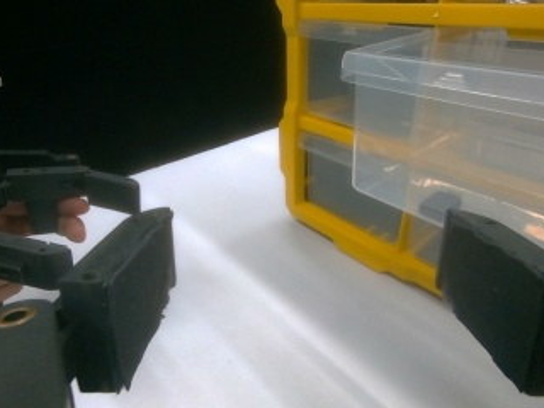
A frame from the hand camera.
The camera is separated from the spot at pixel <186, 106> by 56.0 cm.
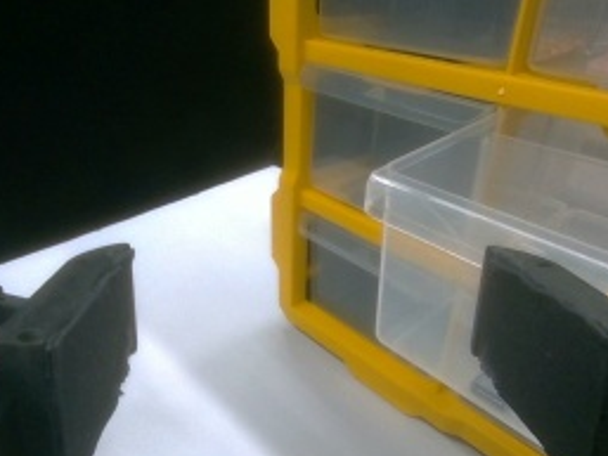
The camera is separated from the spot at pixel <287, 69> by 31.1 cm.
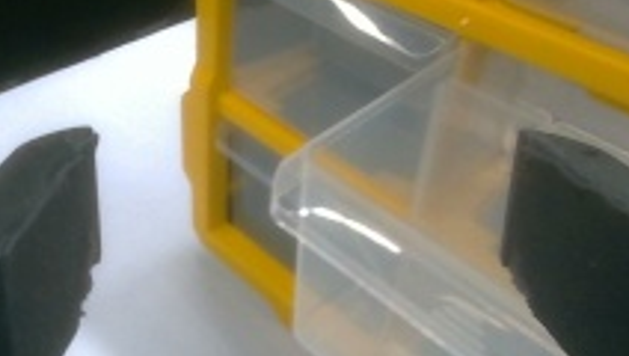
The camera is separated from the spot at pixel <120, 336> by 35.1 cm.
